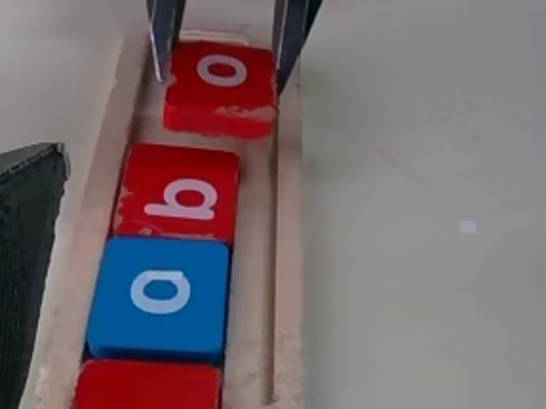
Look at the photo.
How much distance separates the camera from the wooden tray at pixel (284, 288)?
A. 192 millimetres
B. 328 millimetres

A

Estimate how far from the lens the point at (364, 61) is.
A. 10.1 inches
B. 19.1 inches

A

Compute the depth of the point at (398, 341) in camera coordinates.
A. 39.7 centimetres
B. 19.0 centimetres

B

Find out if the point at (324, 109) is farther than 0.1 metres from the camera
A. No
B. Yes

B

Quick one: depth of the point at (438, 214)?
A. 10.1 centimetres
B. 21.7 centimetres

B

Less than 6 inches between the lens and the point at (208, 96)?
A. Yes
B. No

B

